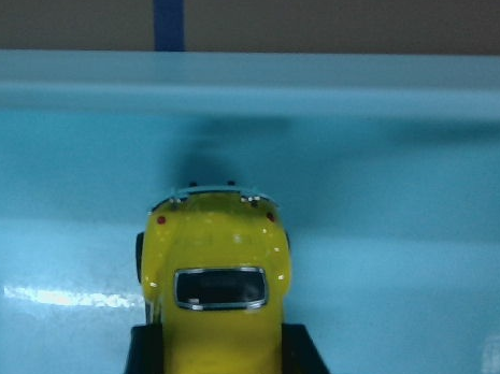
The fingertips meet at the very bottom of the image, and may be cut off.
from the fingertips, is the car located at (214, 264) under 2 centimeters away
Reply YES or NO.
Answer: NO
